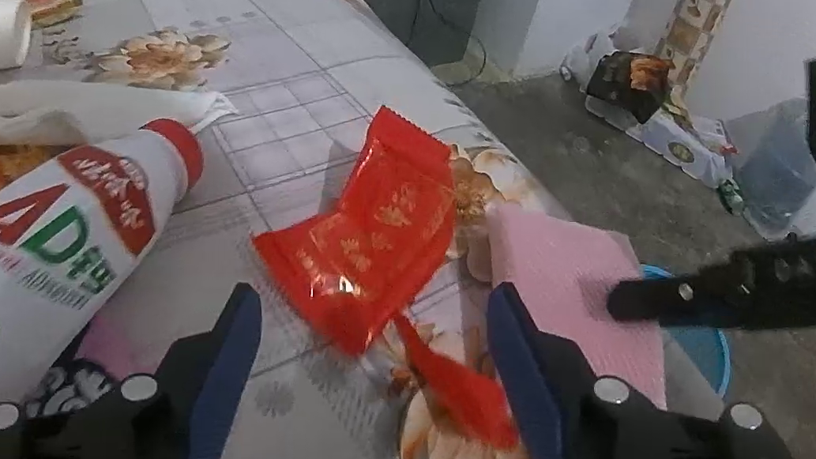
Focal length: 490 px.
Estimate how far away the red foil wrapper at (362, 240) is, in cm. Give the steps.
Real span ≈ 10.3 cm
Endpoints: (294, 310), (449, 153)
Span in the image = √((449 − 294)² + (310 − 153)²) = 221 px
Depth = focal length × real span / span in the image = 490 × 10.3 / 221 = 22.8 cm
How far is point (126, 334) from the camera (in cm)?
17.8
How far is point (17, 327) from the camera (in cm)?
11.3
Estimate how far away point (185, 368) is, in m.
0.08
